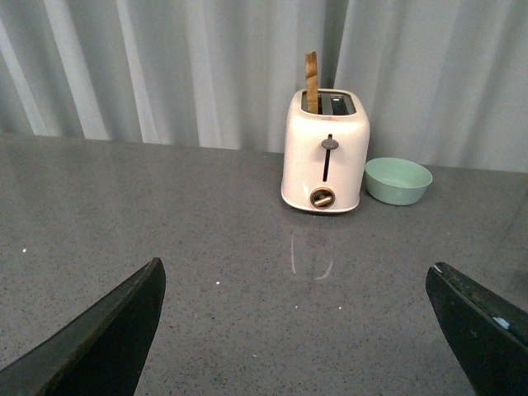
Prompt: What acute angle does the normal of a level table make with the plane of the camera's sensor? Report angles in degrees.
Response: 31

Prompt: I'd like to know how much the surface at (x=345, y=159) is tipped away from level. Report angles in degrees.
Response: 89

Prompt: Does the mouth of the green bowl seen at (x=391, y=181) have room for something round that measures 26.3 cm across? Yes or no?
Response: no

